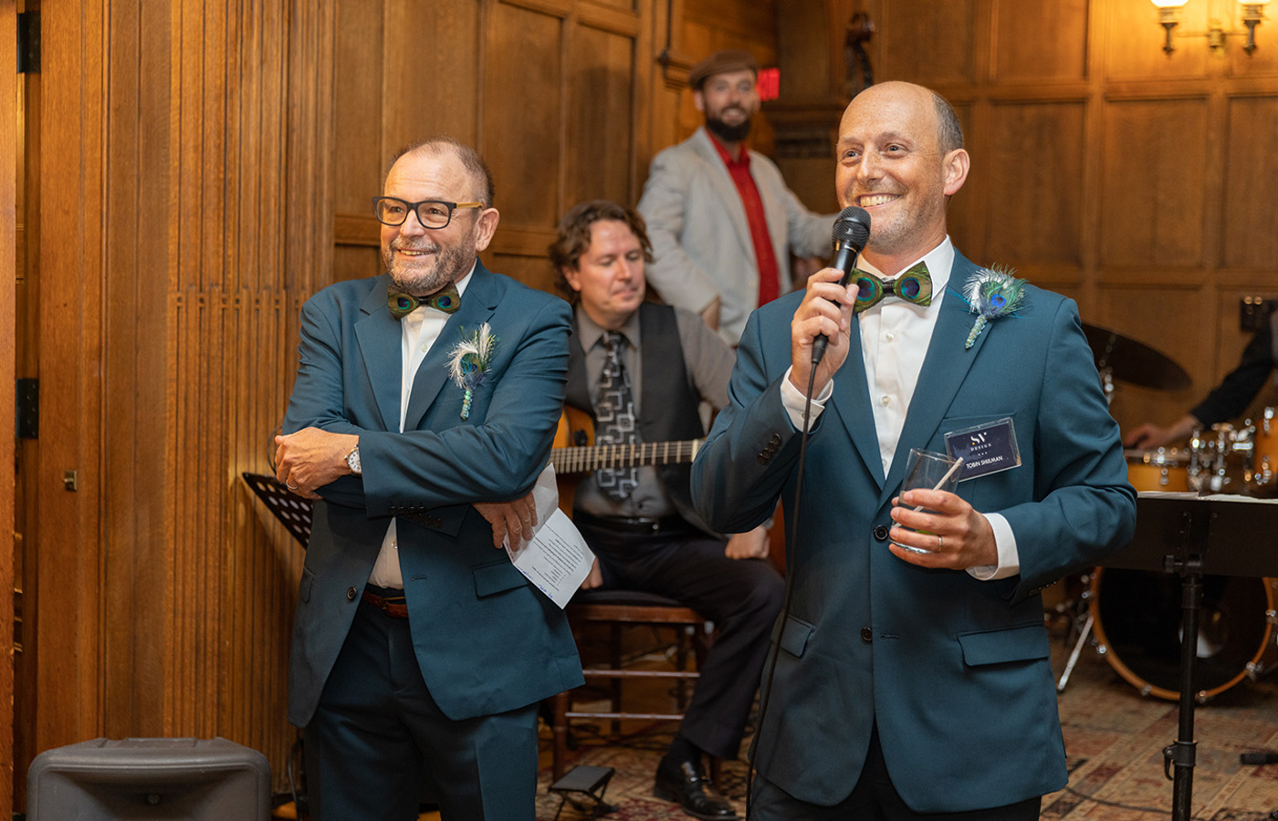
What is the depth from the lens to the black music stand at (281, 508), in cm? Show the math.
Edges: (242, 473), (307, 545)
True span across the line of sight ≈ 24.2 cm
Span in the image = √((307 − 242)² + (545 − 473)²) = 97 px
Focal length ≈ 1290 px
Distance = focal length × true span ÷ span in the image = 1290 × 24.2 ÷ 97 = 321.8 cm
